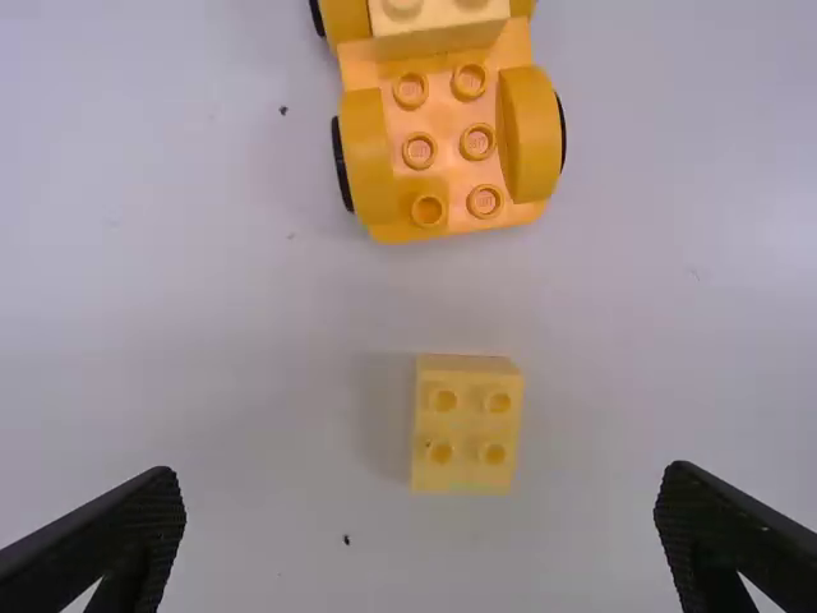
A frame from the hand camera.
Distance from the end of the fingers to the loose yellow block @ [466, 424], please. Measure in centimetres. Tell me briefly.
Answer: My estimate: 5.5 cm.
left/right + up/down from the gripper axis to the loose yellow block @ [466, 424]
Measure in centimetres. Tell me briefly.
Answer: Shift 1.3 cm right and 2.2 cm down.
